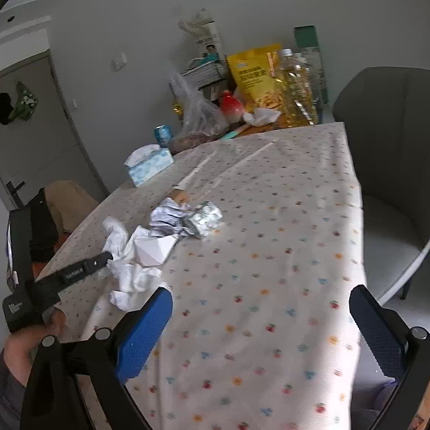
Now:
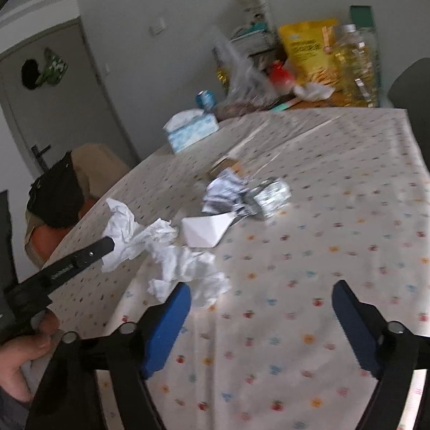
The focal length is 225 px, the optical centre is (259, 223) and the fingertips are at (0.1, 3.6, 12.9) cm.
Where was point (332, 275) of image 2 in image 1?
[251, 277]
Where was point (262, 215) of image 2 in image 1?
[199, 234]
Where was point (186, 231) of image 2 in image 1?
[139, 252]
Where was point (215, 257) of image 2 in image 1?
[162, 272]
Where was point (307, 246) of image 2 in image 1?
[233, 255]
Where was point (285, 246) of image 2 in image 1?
[216, 257]
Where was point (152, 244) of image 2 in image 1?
[112, 263]
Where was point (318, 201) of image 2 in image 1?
[247, 218]
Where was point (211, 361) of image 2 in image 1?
[158, 352]
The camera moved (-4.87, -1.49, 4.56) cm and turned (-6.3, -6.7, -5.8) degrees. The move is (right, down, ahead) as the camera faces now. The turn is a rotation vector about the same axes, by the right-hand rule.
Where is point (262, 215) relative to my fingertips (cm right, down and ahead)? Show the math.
In image 1: (199, 234)
Lens distortion: too large to triangulate
Estimated depth ≈ 25.1 cm
Right of the camera = (x - centre x) × depth / focal length = (262 - 259) × 25.1 / 225 = 0.3 cm
Down from the camera = (y - centre y) × depth / focal length = (215 - 223) × 25.1 / 225 = -0.9 cm
From the fingertips = (right, down, depth) - fingertips = (0.3, -0.9, 25.1) - (0.1, 3.6, 12.9) = (0.2, -4.5, 12.2) cm
Between the fingers? no
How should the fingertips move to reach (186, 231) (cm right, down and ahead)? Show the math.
In image 1: (139, 252)
Lens distortion: too large to triangulate
Estimated depth ≈ 24.4 cm
Right of the camera ≈ -8.3 cm
Down from the camera ≈ 0.9 cm
From the fingertips = (right, down, depth) - fingertips = (-8.3, 0.9, 24.4) - (0.1, 3.6, 12.9) = (-8.4, -2.7, 11.5) cm
Between the fingers? no
